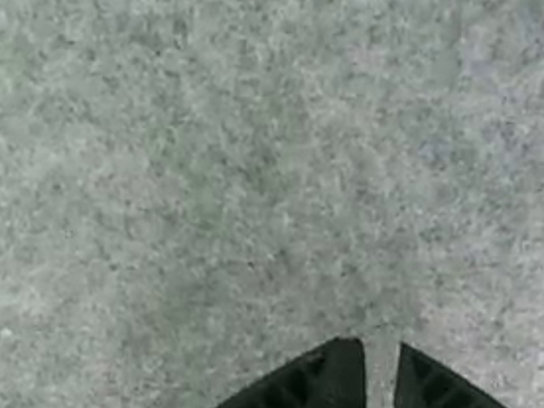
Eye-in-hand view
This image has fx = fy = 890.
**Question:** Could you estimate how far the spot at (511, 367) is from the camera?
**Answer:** approx. 7.9in

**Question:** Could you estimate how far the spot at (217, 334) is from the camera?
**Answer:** approx. 8.2in

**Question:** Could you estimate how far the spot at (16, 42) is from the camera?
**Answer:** approx. 7.6in

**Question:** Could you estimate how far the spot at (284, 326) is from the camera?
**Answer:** approx. 8.1in

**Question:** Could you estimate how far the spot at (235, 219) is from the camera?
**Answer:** approx. 7.9in

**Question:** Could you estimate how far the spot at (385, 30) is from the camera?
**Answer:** approx. 7.1in

